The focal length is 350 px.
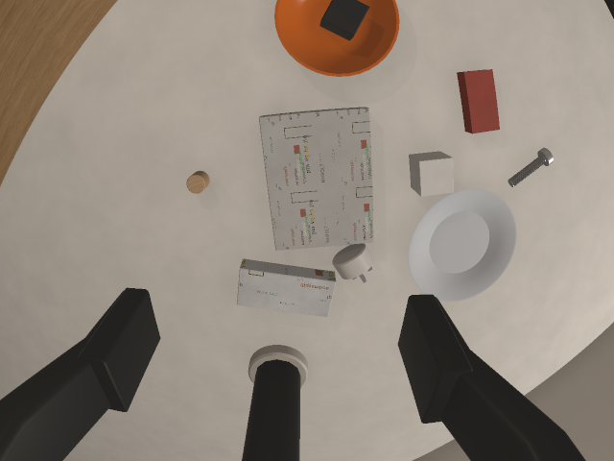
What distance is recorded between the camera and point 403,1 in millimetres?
319

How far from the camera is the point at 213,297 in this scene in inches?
18.02

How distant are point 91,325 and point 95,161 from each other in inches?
10.82

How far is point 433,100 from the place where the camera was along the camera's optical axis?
363 millimetres

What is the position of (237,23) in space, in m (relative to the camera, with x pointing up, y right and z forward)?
(0.224, -0.073, 0.328)

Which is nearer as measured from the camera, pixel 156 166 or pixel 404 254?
pixel 156 166

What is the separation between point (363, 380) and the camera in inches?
20.53

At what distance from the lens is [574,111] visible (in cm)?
36.0

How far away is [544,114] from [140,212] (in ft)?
1.76

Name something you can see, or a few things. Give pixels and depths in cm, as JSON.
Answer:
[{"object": "box", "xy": [319, 177], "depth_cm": 37.1}, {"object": "cylinder", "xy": [198, 181], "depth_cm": 37.5}, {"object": "block", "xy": [431, 173], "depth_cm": 35.5}, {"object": "charger", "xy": [353, 261], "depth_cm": 39.6}, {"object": "bowl", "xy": [332, 46], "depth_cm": 33.7}, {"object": "cube", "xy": [343, 17], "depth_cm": 29.4}]

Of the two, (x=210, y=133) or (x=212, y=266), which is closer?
(x=210, y=133)

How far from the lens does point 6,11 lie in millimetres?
776

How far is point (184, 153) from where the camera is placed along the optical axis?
38.3 cm

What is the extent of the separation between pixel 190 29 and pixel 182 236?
251mm

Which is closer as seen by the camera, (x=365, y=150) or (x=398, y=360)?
(x=365, y=150)

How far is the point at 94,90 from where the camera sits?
34.8 cm

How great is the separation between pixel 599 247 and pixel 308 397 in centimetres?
54.8

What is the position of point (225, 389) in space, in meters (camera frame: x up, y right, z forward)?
(-0.263, -0.132, 0.529)
